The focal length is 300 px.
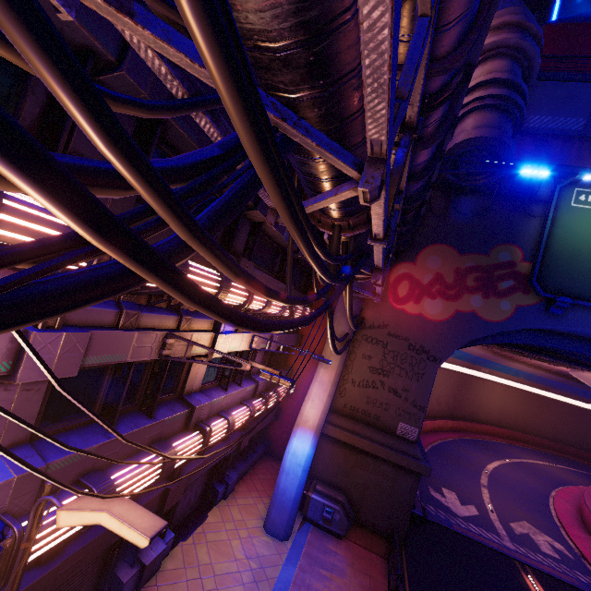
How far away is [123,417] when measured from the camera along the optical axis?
693cm

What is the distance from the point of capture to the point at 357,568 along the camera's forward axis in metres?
11.7

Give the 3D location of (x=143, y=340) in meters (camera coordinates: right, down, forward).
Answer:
(-3.23, 0.95, 6.29)

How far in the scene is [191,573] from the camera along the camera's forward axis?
374 inches

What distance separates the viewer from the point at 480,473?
1056 inches

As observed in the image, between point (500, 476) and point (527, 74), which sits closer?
point (527, 74)

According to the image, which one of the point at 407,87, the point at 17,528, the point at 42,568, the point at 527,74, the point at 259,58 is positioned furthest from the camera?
the point at 527,74

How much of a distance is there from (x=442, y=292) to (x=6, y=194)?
52.6 ft

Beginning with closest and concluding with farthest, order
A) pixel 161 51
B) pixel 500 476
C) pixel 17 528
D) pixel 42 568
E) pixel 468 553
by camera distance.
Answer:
pixel 161 51 < pixel 17 528 < pixel 42 568 < pixel 468 553 < pixel 500 476

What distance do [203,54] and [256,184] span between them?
1594 millimetres

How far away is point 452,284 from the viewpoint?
1503 centimetres

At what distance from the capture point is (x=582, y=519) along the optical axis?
75.0 ft

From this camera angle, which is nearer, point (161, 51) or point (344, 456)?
point (161, 51)

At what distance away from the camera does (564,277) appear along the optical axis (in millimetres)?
13250

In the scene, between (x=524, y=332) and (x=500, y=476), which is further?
(x=500, y=476)

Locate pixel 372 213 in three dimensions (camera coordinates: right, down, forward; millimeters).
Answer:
(1142, -1210, 4375)

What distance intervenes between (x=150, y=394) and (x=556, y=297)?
54.0 ft

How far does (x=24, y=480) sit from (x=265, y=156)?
6.17 metres

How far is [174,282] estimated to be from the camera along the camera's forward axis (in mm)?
1410

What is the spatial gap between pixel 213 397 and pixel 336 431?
7.63 meters

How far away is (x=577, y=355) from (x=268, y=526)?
19.0m

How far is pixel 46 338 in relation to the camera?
14.1ft

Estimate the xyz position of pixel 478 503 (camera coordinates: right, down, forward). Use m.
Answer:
(12.88, 14.63, 20.77)
